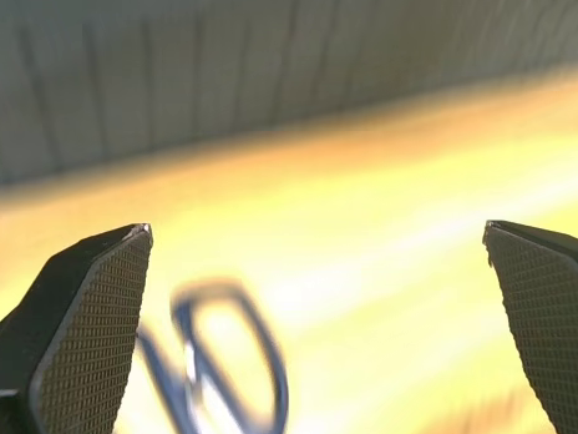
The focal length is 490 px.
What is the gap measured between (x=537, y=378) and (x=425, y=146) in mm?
242

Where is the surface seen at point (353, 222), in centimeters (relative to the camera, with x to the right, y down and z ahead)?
(3.5, 0.3, 27.2)

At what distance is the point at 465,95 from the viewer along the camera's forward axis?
351 millimetres

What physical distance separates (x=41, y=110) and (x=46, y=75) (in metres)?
0.020

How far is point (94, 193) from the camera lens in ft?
0.834

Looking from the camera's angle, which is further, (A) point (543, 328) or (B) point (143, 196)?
(B) point (143, 196)

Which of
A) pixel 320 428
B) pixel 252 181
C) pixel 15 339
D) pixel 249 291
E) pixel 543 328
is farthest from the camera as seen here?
pixel 252 181

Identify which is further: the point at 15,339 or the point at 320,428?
the point at 320,428

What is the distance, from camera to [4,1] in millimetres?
172

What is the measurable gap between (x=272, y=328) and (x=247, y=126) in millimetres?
120

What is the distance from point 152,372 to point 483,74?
0.290 meters

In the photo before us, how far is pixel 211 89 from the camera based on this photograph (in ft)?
0.823

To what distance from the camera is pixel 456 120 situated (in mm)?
333

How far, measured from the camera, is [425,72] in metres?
0.316

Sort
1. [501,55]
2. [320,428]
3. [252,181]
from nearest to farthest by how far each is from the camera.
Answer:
1. [320,428]
2. [252,181]
3. [501,55]

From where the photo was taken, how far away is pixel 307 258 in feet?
0.835

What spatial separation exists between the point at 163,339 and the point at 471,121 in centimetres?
24.6

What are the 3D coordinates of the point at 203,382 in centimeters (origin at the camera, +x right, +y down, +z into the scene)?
(-3.6, 7.0, 21.1)

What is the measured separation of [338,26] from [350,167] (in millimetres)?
82

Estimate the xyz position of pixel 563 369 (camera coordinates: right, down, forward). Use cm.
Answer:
(4.4, 2.4, 8.0)

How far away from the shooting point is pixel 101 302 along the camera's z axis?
7.8 cm

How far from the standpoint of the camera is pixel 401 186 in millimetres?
292
